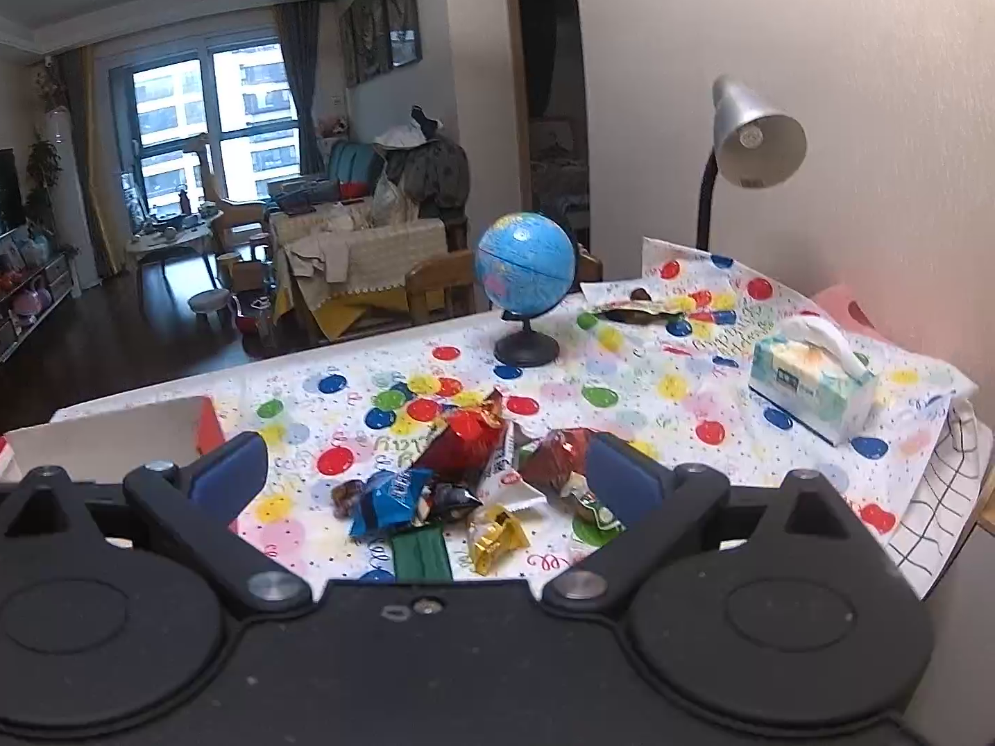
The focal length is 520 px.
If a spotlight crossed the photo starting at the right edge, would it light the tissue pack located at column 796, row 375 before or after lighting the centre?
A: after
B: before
B
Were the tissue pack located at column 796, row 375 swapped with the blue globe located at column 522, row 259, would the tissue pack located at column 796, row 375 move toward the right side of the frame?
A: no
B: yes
A
